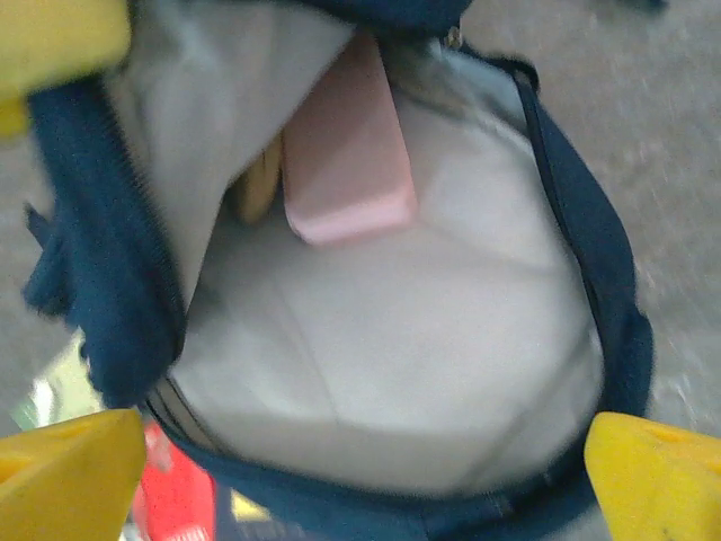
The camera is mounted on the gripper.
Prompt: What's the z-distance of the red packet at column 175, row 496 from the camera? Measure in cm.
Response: around 31 cm

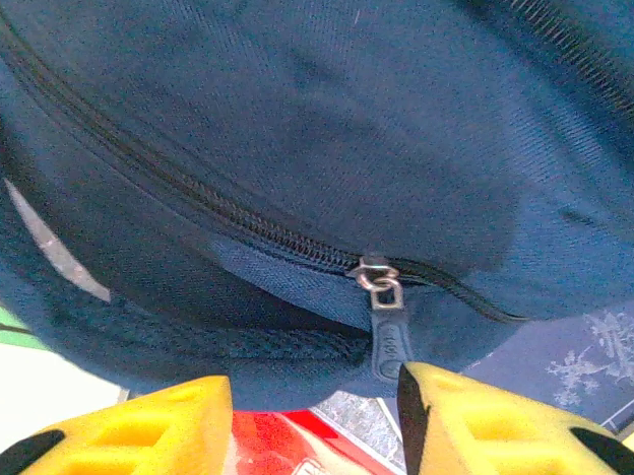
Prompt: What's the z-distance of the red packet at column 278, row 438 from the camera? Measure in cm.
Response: around 23 cm

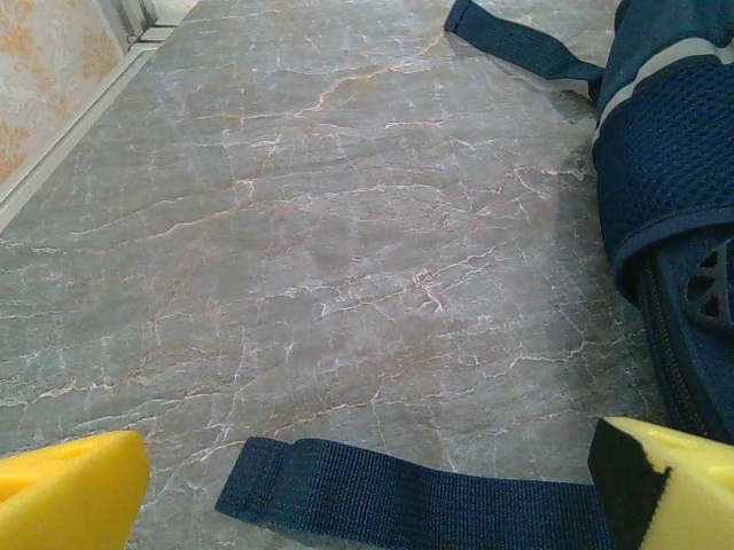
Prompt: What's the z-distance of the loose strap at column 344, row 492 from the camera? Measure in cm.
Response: around 14 cm

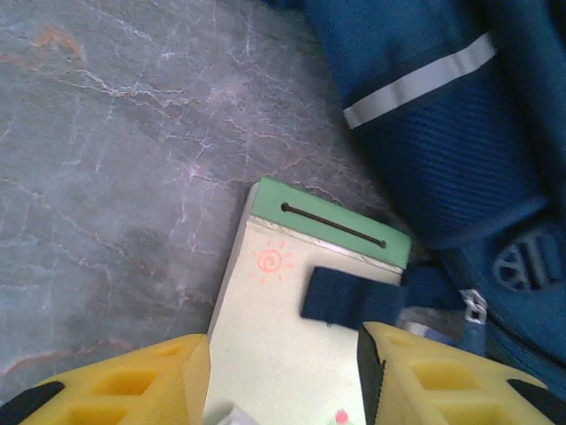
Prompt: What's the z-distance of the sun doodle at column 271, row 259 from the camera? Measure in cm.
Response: around 16 cm

